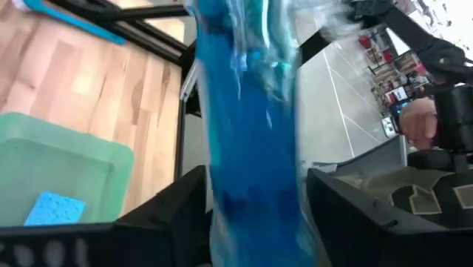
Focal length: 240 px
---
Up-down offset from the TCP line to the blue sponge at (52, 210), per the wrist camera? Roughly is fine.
173 mm down
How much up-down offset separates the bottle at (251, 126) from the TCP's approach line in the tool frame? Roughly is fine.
29 mm up
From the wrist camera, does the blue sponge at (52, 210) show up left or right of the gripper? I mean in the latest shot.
left
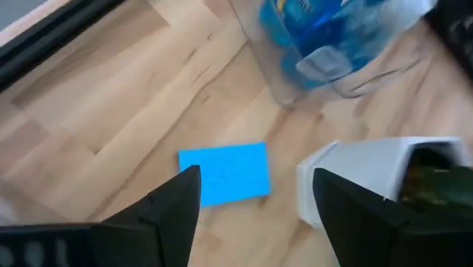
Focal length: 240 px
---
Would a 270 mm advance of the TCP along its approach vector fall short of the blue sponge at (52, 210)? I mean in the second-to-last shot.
no
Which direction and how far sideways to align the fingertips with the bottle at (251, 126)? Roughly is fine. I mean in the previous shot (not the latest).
5 mm left
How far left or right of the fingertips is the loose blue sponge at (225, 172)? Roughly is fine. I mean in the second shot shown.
25 mm left
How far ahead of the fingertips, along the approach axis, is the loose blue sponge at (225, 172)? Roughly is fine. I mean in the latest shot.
149 mm
